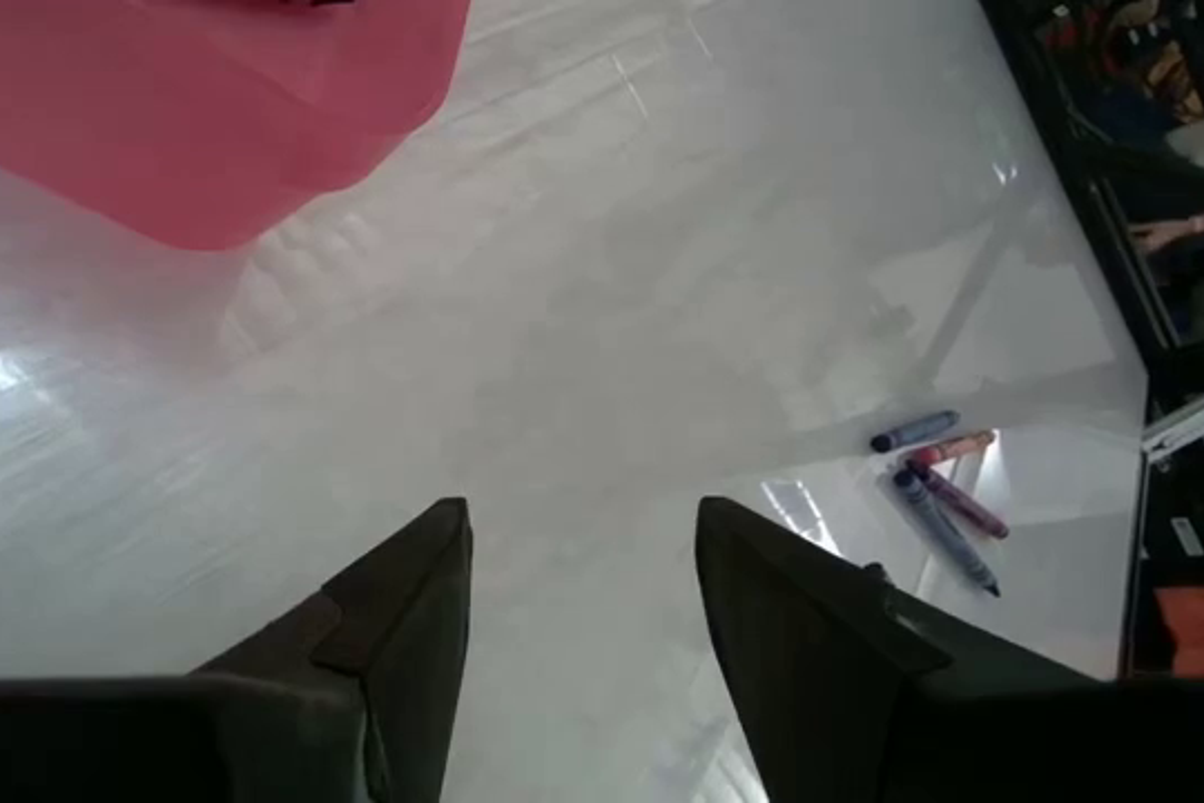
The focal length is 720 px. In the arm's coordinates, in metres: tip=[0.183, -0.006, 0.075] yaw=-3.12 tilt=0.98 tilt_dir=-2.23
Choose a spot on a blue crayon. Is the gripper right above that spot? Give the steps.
Blue crayon: pixel (908, 487)
Going straight down, the gripper lands at: (342, 579)
Offset right in the picture ≈ 0.288 m
Offset up in the picture ≈ 0.065 m
Picture right, in the arm's axes = (cos(yaw), sin(yaw)) = (cos(-3.12), sin(-3.12)) = (-1.000, -0.022)
Picture up, in the arm's axes = (-sin(yaw), cos(yaw)) = (0.022, -1.000)
Move = offset right * picture right + offset up * picture up = 0.288 * (-1.000, -0.022) + 0.065 * (0.022, -1.000) = (-0.287, -0.071) m
Goal = tip + move = (0.183, -0.006) + (-0.287, -0.071) = (-0.104, -0.077) m
Distance to move = sqrt((-0.287)^2 + (-0.071)^2) = 0.296 m
Lined up (within 0.02 m)? 0.296 >= 0.02, so no
